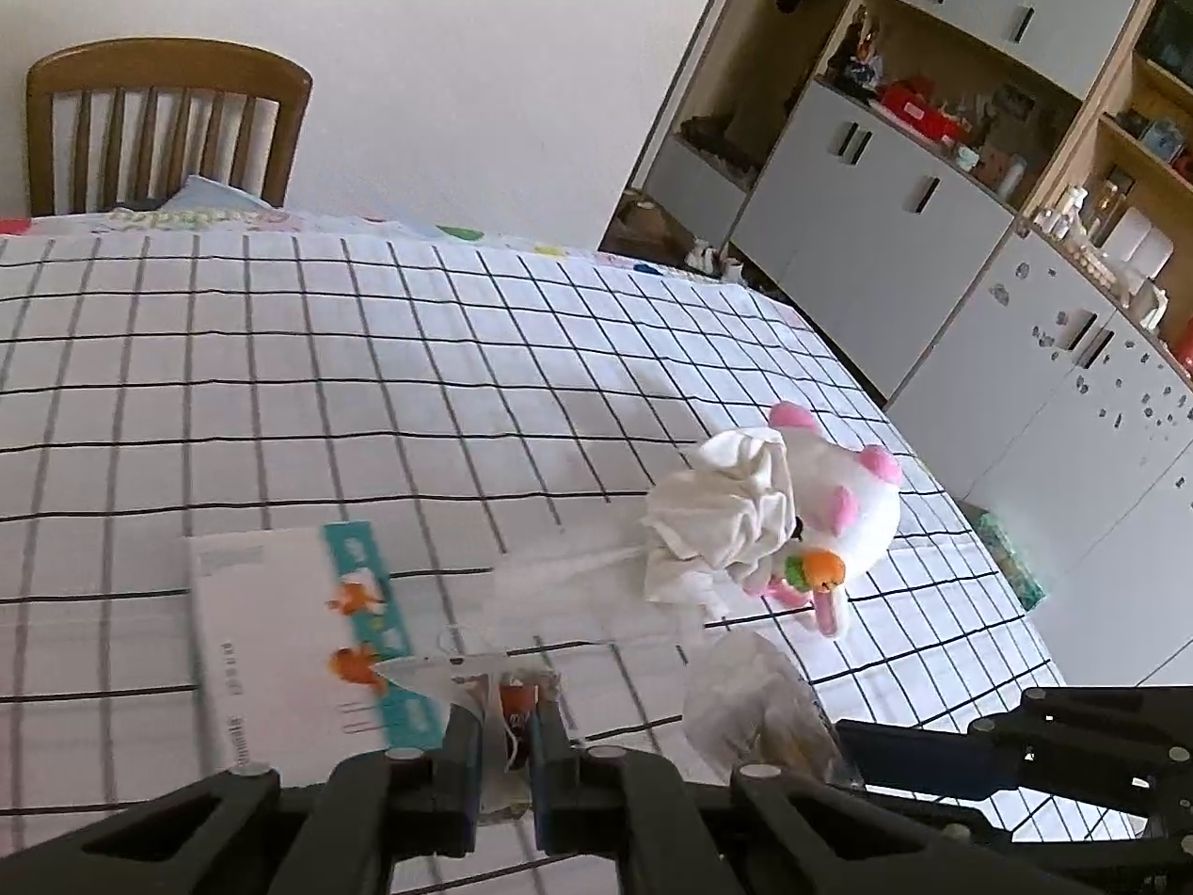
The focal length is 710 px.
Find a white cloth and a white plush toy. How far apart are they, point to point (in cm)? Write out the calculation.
White cloth: at (722, 516), depth: about 33.9 cm
White plush toy: at (847, 495), depth: about 34.9 cm
Offset across the image: about 7.9 cm
Depth offset = 34.9 - 33.9 = 1.0 cm
Total distance = sqrt(offset across the image^2 + depth offset^2) = sqrt(7.9^2 + 1.0^2) = 8.0 cm
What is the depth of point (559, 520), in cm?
38.4
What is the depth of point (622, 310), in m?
0.57
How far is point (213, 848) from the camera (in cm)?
7.1
